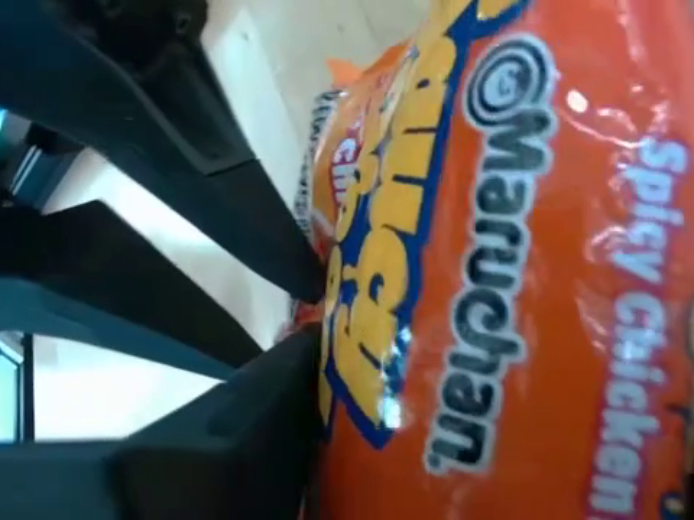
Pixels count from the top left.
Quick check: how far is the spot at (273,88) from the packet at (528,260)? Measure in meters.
approximately 0.153 meters
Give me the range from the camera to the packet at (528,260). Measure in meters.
approximately 0.053 meters
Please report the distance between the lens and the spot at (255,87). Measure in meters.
approximately 0.191 meters
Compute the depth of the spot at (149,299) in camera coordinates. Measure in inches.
approximately 4.6 inches
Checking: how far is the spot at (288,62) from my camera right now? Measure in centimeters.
approximately 17.9 centimeters
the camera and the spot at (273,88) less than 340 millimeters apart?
yes
